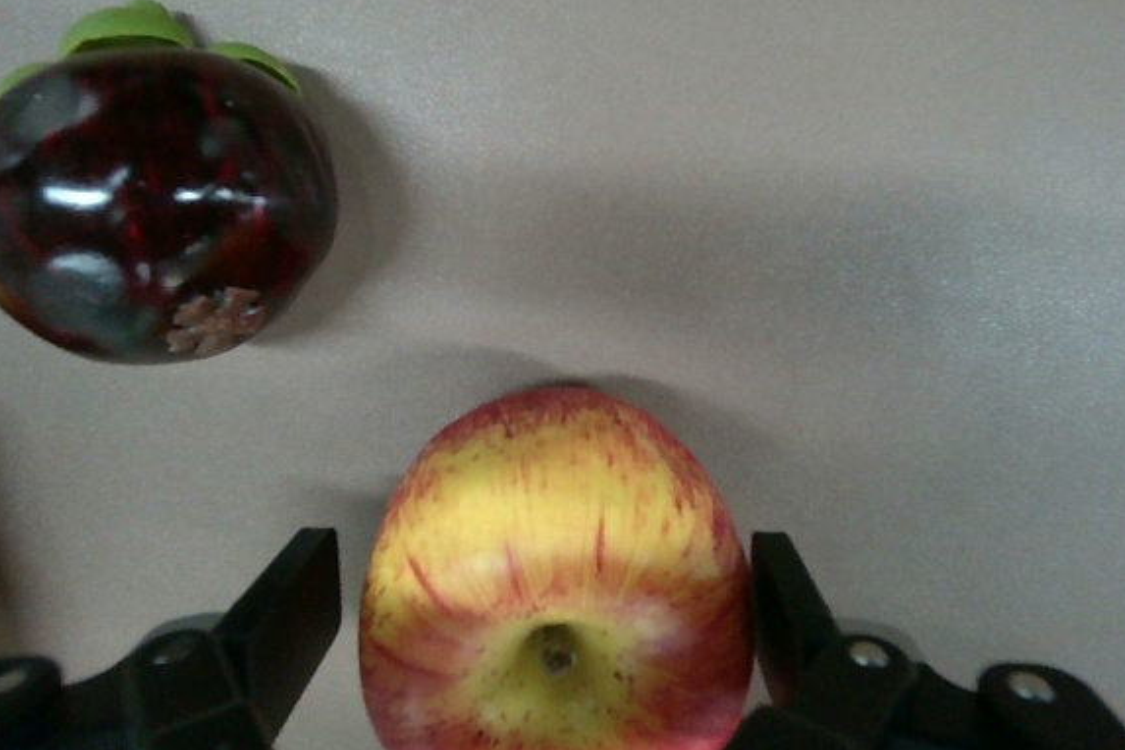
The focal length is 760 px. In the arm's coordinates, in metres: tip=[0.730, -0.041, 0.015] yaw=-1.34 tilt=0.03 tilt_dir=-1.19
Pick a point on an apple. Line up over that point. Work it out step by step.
Apple: at (556, 595)
Spot straight below the gripper: (543, 578)
Offset right in the picture ≈ 0.004 m
Offset up in the picture ≈ 0.020 m, ignoring height (the point only appears below the landing spot because of the viewpoint)
Picture right, in the arm's axes = (cos(yaw), sin(yaw)) = (cos(-1.34), sin(-1.34)) = (0.229, -0.973)
Picture up, in the arm's axes = (-sin(yaw), cos(yaw)) = (0.973, 0.229)
Move = offset right × picture right + offset up × picture up = 0.004 × (0.229, -0.973) + 0.020 × (0.973, 0.229) = (0.020, 0.001) m
Goal = tip + move = (0.730, -0.041) + (0.020, 0.001) = (0.750, -0.040) m
Length of the move = √(0.020² + 0.001²) = 0.02002 m
Lined up before moving (within 0.02 m)? 0.02002 ≥ 0.02, so no
